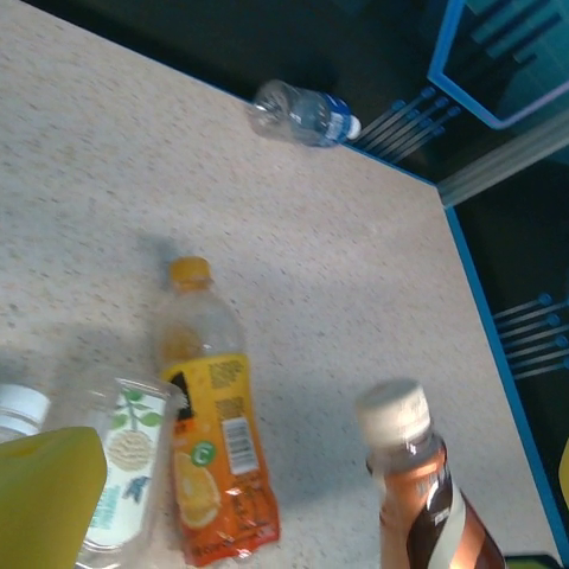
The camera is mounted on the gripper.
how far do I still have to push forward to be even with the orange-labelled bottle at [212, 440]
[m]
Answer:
It's 0.143 meters.
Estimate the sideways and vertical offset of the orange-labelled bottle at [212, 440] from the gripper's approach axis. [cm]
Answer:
Move 7.4 centimeters to the left and 14.5 centimeters down.
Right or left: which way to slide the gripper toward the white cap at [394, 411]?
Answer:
Easy: right.
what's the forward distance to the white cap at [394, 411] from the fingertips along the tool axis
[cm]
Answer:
Around 7.9 centimeters to go.
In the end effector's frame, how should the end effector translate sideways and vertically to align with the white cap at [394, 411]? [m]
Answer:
The alignment correction needed for the white cap at [394, 411] in the end effector's frame is 0.026 meters to the right and 0.061 meters down.
